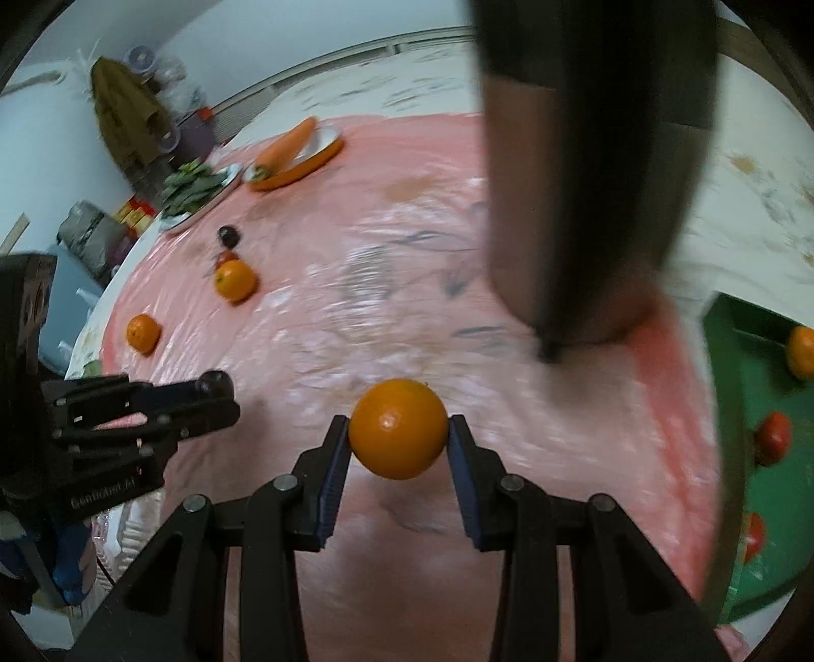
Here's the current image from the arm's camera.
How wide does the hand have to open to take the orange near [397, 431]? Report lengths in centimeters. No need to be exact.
It measures about 3 cm.
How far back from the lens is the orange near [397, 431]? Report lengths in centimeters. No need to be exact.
10 cm or so.
